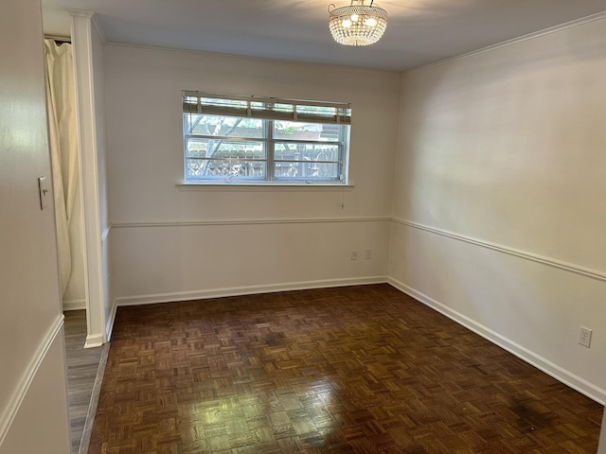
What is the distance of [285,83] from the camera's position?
392 centimetres

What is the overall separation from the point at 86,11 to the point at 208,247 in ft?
6.93

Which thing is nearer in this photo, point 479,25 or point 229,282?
point 479,25

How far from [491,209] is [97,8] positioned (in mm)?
3112

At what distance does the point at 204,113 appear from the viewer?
374 cm

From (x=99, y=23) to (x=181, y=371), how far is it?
2.45 m

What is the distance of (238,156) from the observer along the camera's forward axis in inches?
157

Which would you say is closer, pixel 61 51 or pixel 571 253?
pixel 571 253

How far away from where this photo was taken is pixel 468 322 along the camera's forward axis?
350 centimetres

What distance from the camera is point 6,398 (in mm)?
1010

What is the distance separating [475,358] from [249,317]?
184cm

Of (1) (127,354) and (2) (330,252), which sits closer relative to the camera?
(1) (127,354)

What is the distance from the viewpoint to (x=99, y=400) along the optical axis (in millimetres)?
2322

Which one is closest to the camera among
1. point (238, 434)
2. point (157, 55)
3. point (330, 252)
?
point (238, 434)

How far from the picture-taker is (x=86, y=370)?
263 cm

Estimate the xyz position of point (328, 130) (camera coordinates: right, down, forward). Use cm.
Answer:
(26, -100, 425)

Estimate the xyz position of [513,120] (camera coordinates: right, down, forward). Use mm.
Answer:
(1555, -786, 3006)

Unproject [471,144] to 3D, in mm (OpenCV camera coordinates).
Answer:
(1406, -693, 3408)

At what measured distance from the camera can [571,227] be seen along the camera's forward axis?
2.62m

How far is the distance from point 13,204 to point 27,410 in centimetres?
59

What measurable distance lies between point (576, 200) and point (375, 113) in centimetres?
221

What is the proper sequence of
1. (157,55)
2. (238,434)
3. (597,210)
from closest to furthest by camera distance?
(238,434) → (597,210) → (157,55)

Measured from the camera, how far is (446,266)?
3.75m
